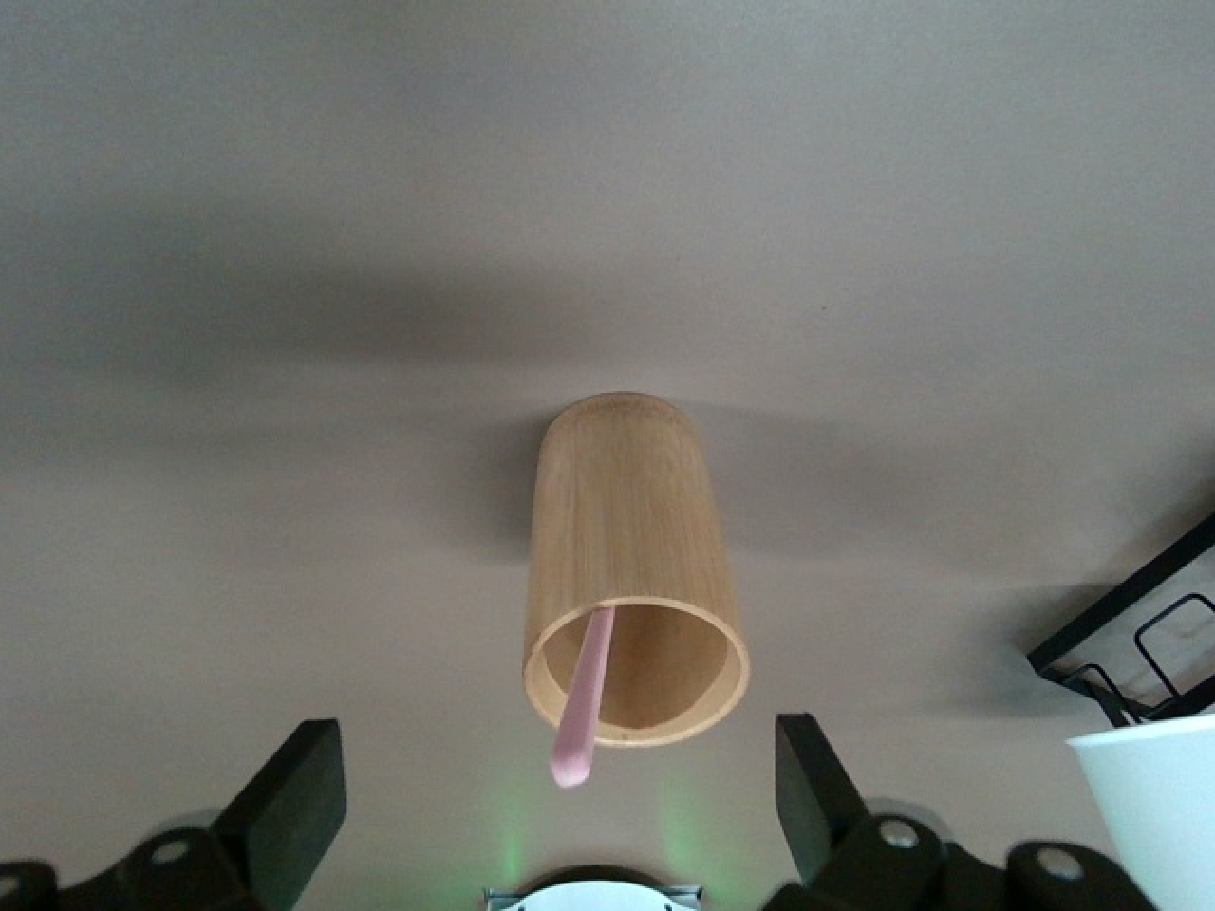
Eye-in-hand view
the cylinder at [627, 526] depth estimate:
26.6cm
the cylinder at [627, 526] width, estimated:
7.3cm
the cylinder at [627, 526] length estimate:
14.8cm
